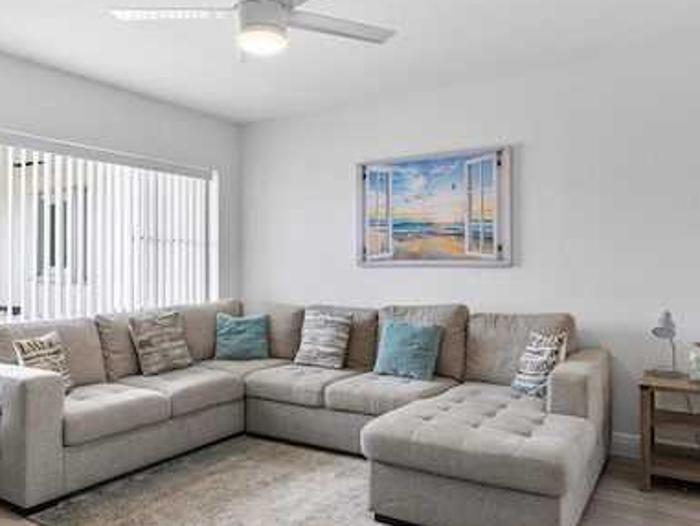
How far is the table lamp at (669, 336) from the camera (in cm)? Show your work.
Edges: (664, 310), (668, 373)
Real span ≈ 37.0 cm
Apparent span = √((668 - 664)² + (373 - 310)²) = 63 px
Focal length ≈ 580 px
Depth = focal length × real span / apparent span = 580 × 37.0 / 63 = 340.6 cm
